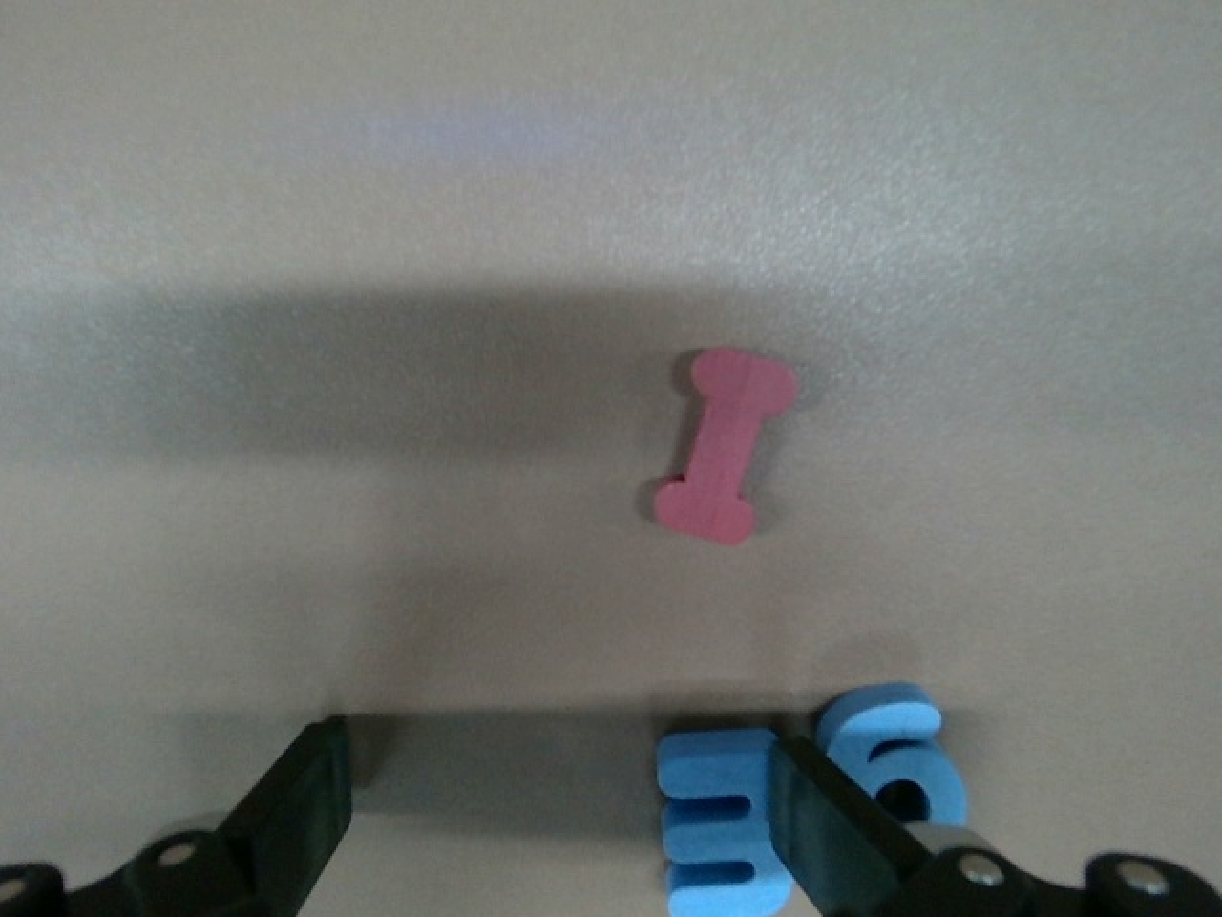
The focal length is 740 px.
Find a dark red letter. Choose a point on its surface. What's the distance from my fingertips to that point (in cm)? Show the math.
Where the fingertips would meet: pixel (566, 730), depth ≈ 16.4 cm
Dark red letter: pixel (724, 446), depth ≈ 12.3 cm
Ahead = object depth − fingertip depth = 12.3 − 16.4 = -4.1 cm
Right of the fingertips ≈ 2.9 cm
Down from the fingertips ≈ -6.2 cm
Distance = √(ahead² + right² + down²) = √((-4.1)² + 2.9² + (-6.2)²) = 8.0 cm
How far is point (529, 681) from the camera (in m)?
0.139
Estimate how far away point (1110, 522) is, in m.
0.129
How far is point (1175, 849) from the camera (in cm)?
13.9
